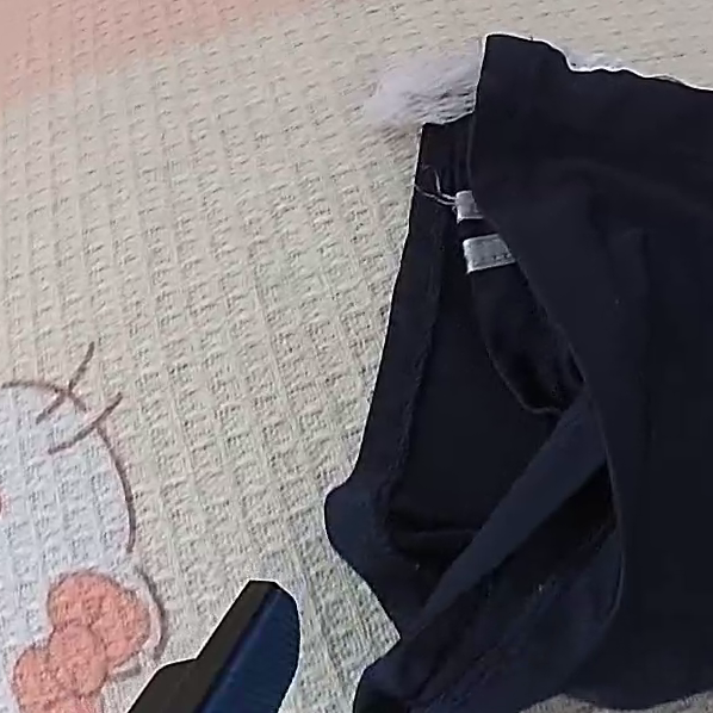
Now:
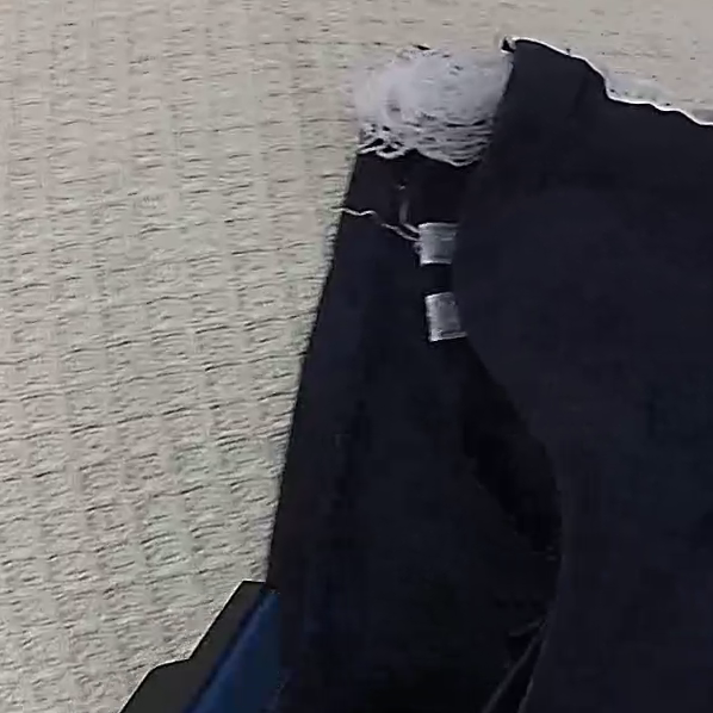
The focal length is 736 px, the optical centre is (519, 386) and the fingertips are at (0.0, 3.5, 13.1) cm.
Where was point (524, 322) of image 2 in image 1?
[537, 267]
